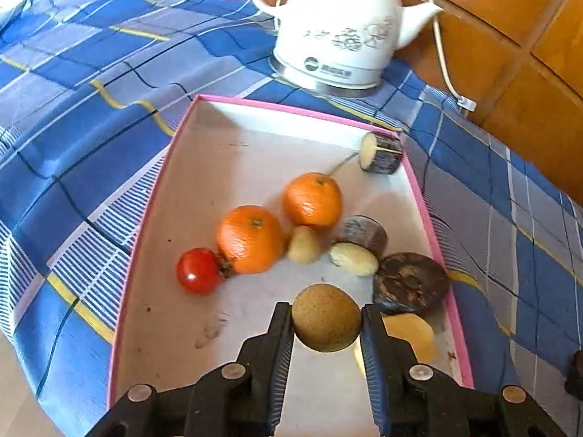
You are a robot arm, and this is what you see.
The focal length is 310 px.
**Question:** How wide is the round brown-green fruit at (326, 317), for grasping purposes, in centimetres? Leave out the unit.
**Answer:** 2.5

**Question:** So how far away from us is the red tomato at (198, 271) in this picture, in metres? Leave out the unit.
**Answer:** 0.152

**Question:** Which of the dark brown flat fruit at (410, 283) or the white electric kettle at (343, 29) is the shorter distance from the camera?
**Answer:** dark brown flat fruit

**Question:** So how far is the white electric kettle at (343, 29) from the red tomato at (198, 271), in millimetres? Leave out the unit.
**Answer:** 284

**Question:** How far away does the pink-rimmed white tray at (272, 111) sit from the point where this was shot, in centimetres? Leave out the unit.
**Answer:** 25.0

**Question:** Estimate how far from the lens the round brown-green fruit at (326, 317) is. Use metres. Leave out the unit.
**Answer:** 0.105

